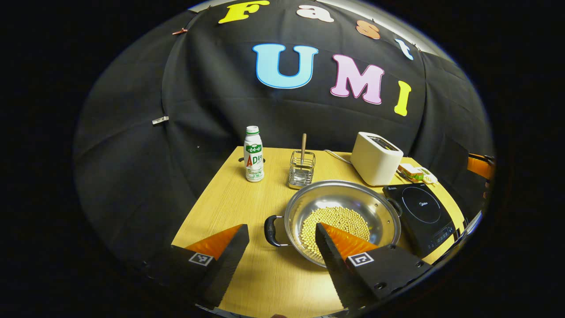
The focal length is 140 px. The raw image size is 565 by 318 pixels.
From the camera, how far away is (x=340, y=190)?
36.5 cm

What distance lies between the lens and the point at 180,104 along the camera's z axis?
538mm

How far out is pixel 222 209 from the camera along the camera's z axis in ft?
1.075

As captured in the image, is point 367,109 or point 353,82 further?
point 367,109

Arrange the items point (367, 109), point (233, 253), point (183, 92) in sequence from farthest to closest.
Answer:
point (367, 109), point (183, 92), point (233, 253)

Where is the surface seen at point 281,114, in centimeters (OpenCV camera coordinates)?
(-1.9, -27.7, 70.1)

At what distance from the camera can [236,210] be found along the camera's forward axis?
0.333 m

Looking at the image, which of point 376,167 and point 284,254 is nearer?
point 284,254

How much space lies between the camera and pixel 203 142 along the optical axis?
68.3 cm

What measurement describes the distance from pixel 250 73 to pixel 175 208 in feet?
3.073

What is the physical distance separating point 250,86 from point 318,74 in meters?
0.351

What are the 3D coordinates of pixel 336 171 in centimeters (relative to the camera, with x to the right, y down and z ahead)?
(21.2, 4.5, 56.8)

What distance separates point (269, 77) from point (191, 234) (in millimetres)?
757

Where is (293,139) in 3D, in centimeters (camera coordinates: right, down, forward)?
(4.4, -14.1, 79.3)

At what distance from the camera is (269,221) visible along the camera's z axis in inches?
9.65

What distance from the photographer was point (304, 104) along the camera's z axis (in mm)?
680

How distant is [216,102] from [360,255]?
0.782 m

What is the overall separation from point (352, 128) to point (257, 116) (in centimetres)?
55.3

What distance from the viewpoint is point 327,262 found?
0.087 metres

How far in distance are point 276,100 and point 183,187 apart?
2.455 feet

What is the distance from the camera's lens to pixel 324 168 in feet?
1.919

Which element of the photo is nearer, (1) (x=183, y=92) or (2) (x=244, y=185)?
(2) (x=244, y=185)

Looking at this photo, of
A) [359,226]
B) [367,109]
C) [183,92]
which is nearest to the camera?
[359,226]
